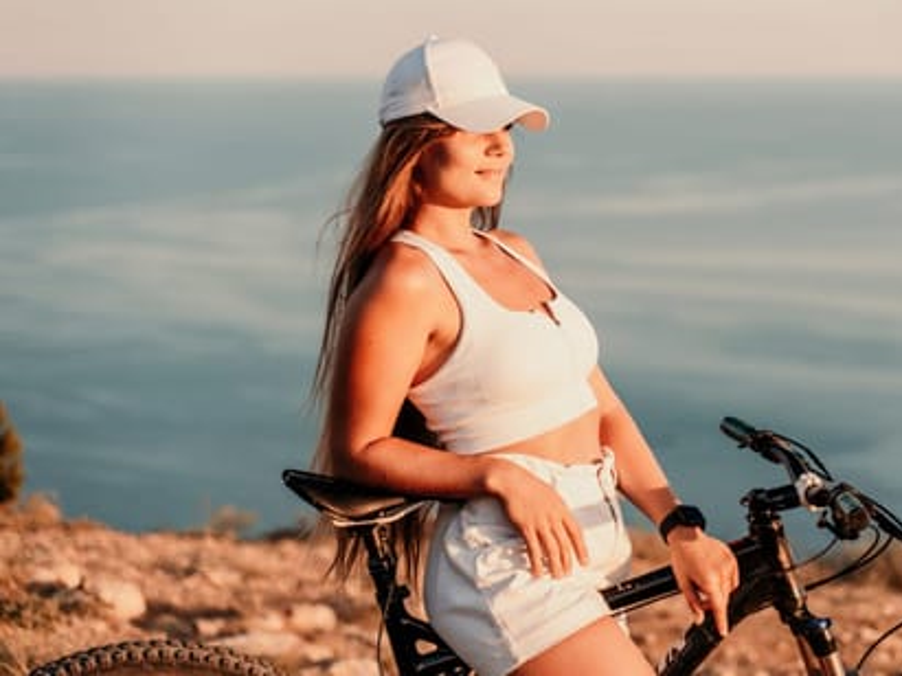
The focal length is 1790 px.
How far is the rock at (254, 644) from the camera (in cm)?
687.9
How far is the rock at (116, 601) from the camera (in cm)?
718.0
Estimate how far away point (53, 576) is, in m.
7.287
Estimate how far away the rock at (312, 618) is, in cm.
738.3
